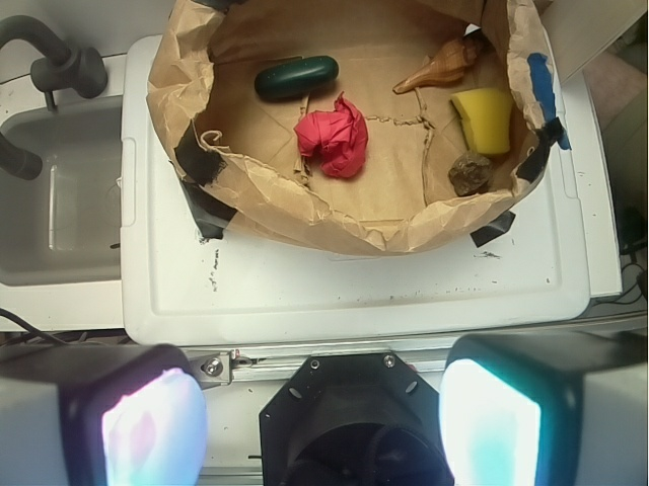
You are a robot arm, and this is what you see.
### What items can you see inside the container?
There is a dark green rounded object, a crumpled red item, an orange-brown shell-like object, a yellow object and a brown lump.

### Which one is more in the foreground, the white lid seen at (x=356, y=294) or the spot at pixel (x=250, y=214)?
the spot at pixel (x=250, y=214)

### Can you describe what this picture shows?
A robot's gripper is positioned near an open brown paper bag holding several small objects, on a white plastic surface beside a grey sink.

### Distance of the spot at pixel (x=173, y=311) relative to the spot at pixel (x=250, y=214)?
around 0.153 m

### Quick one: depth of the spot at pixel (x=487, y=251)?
around 0.292 m

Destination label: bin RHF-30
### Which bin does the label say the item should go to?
Bin RHF-30

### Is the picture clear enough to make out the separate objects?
Yes, it's reasonably clear.

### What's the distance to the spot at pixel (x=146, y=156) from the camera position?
around 0.310 m

